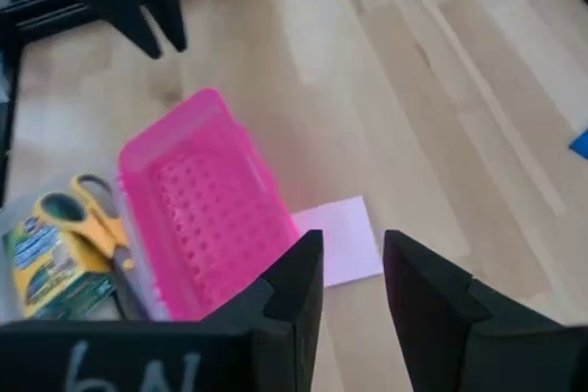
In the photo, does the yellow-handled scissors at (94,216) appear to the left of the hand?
Yes.

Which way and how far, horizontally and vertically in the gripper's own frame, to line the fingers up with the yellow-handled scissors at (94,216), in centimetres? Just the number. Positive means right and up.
[-23.0, -9.7]

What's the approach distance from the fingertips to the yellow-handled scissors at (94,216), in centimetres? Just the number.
23.1

